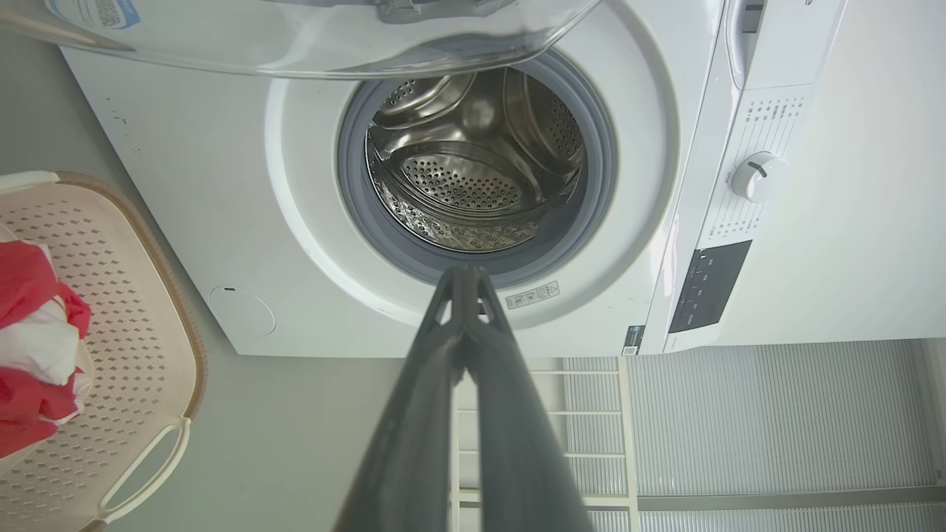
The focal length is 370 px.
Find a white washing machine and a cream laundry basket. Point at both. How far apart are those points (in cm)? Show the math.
White washing machine: pixel (678, 80), depth ≈ 36.4 cm
Cream laundry basket: pixel (83, 481), depth ≈ 33.3 cm
Difference across the image ≈ 71.4 cm
Depth difference = 36.4 - 33.3 = 3.1 cm
Total distance = √(difference across the image² + depth difference²) = √(71.4² + 3.1²) = 71.5 cm
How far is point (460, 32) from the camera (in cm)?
36.7
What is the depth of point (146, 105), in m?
0.413
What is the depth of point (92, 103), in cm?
41.8
